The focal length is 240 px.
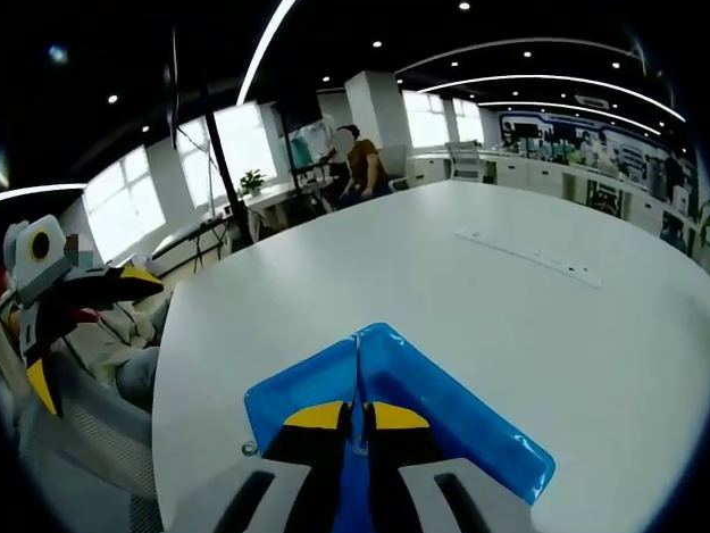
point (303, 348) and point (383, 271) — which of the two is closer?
point (303, 348)

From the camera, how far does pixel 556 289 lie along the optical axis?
0.237 meters

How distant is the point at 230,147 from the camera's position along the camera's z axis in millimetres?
3260

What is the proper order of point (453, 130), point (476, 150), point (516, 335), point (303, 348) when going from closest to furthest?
1. point (516, 335)
2. point (303, 348)
3. point (476, 150)
4. point (453, 130)

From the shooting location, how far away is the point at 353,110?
3.404 metres

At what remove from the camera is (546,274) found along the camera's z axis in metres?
0.269

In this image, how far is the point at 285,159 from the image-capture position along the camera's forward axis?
1.819 m

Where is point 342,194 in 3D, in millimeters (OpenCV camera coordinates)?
(-111, -642, 2080)

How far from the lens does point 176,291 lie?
488 mm

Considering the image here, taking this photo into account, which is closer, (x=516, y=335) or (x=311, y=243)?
(x=516, y=335)

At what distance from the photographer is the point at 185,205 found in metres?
3.157

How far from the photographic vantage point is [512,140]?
3.539 m

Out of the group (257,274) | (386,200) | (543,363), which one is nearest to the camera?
(543,363)

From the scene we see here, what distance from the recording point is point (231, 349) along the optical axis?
265 millimetres

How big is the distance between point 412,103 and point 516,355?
208.47 inches

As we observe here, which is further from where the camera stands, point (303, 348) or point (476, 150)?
point (476, 150)

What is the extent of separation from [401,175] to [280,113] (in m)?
1.237

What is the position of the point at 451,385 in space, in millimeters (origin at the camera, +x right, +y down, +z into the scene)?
(58, 71, 123)

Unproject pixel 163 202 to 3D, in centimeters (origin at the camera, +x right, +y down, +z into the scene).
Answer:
(-315.7, -112.7, 292.2)

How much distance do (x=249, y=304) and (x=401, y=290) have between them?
23.9 cm

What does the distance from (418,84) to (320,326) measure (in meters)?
5.360

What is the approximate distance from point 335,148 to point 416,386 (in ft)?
7.794

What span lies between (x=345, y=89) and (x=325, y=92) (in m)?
0.522
